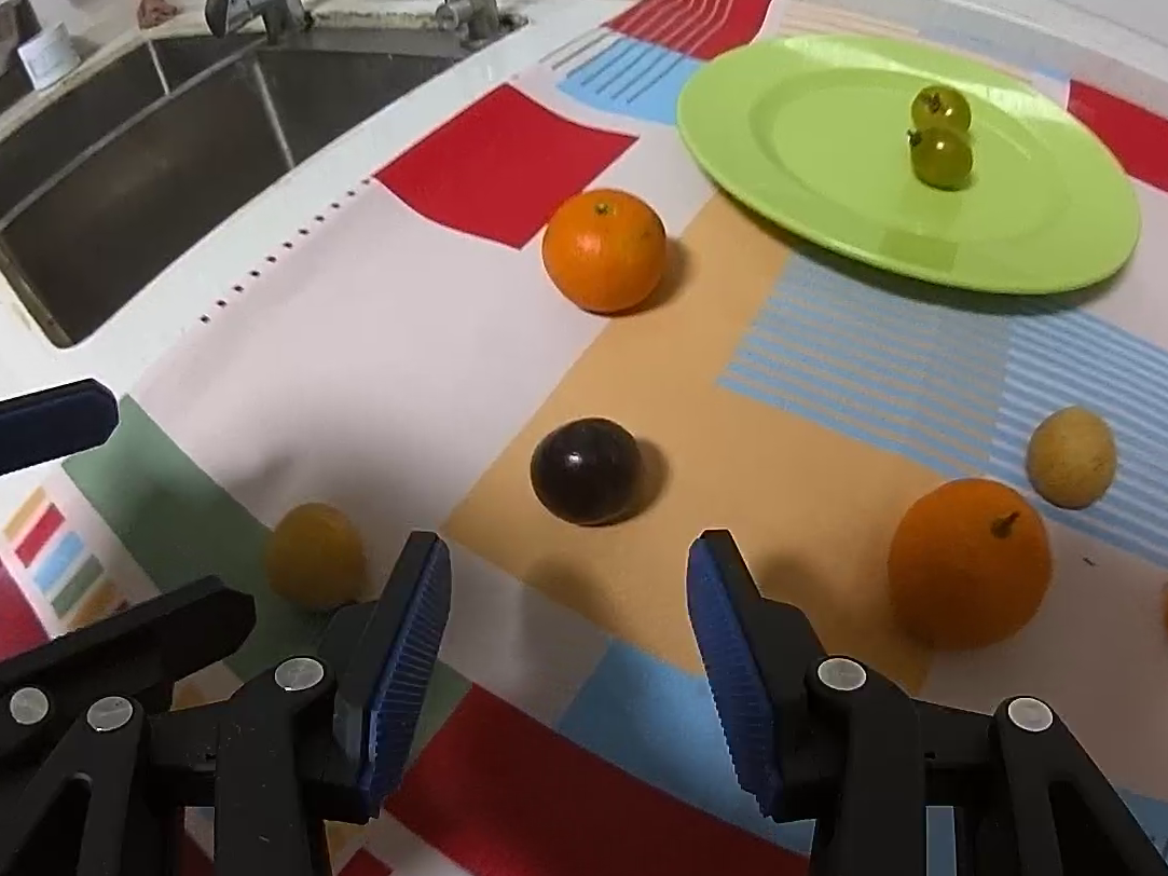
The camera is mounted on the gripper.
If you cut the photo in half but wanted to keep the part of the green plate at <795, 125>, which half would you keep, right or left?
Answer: Right
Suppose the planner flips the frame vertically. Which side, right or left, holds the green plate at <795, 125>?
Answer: Right
